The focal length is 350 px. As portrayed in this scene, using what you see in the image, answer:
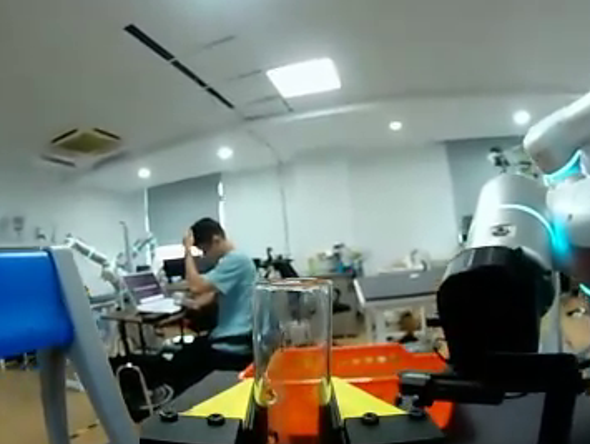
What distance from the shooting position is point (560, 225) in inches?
11.05

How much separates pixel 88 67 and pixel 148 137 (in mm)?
1757

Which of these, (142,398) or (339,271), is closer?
(142,398)

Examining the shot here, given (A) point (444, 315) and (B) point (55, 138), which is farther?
(B) point (55, 138)

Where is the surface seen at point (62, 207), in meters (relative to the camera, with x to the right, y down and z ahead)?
(-3.386, -0.284, 4.358)

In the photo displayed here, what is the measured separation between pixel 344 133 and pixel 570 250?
4504 millimetres

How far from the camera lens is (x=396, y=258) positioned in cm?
505.1

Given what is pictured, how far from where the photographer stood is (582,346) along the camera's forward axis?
81.69 inches

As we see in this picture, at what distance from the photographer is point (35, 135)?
10.145ft

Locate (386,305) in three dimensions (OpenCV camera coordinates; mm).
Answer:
(454, 407, 1676)

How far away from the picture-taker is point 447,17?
219.6cm

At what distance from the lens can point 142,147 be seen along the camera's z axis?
427.1 centimetres

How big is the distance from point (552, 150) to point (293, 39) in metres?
2.41

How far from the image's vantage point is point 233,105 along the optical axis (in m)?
3.57

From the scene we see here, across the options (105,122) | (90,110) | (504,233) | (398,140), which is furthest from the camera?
(398,140)

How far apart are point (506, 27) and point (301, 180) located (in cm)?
376.9

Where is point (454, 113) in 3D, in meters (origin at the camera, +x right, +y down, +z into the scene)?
(1.987, -1.383, 3.973)

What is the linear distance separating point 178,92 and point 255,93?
769 millimetres

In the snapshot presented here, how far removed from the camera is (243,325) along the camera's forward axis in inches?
69.02

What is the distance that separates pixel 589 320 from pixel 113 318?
4268mm

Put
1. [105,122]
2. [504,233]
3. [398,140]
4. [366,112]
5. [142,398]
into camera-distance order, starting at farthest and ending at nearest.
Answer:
1. [398,140]
2. [366,112]
3. [105,122]
4. [142,398]
5. [504,233]

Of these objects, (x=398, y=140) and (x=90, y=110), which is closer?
(x=90, y=110)

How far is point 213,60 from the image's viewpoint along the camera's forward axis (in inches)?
104.07
